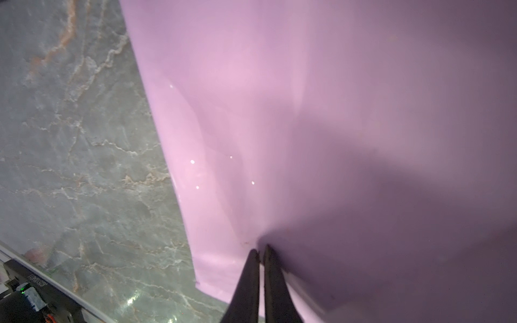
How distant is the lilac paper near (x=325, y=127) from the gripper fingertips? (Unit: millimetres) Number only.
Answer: 71
